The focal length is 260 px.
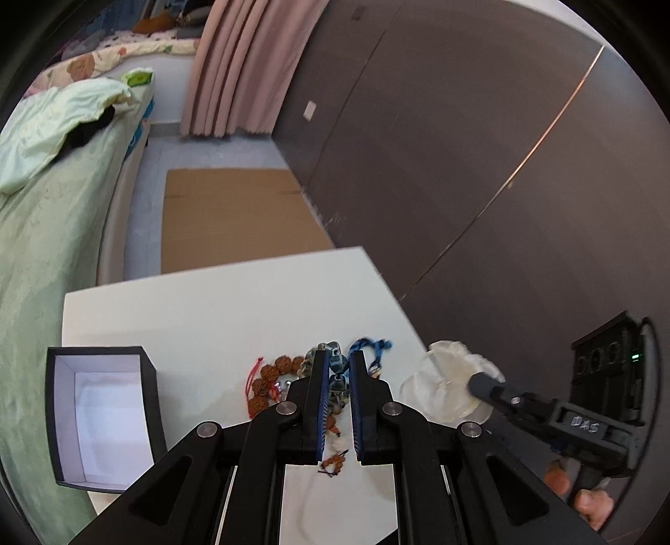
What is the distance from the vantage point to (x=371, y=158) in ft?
2.714

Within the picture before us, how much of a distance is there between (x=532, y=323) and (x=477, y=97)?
594 mm

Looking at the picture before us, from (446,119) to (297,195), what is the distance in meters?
0.821

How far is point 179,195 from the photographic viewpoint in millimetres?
914

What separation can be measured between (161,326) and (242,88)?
1461 mm

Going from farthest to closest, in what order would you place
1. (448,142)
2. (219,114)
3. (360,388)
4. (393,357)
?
(219,114)
(448,142)
(393,357)
(360,388)

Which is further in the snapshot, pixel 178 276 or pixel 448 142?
pixel 448 142

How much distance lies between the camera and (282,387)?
0.239m

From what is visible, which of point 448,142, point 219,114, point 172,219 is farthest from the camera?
point 219,114

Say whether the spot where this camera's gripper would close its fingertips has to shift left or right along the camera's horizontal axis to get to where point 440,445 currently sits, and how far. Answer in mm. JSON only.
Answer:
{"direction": "right", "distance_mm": 32}

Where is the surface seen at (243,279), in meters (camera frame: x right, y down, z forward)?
(-0.114, -0.015, 0.299)

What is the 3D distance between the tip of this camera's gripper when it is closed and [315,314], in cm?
18.2

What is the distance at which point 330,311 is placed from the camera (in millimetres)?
322

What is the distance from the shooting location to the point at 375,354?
307 mm

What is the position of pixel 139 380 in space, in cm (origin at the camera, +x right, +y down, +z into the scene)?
(-18.6, 8.3, 18.0)

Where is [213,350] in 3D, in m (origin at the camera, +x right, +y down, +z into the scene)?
(-0.126, 0.060, 0.236)

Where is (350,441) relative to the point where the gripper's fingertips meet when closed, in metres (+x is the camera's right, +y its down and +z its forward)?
(0.014, 0.119, 0.103)

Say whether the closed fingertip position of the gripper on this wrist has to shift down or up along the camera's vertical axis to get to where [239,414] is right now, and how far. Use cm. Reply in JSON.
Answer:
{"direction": "down", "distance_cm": 8.1}

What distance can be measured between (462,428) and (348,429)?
0.672 ft

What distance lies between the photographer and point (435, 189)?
647mm

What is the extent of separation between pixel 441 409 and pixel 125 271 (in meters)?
0.927

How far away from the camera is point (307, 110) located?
109.9cm

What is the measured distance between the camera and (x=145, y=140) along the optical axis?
0.843 meters

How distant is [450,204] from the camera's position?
620 mm

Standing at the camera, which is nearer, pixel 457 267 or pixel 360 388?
pixel 360 388

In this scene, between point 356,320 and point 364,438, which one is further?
point 356,320

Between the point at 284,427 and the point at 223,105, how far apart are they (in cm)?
159.3
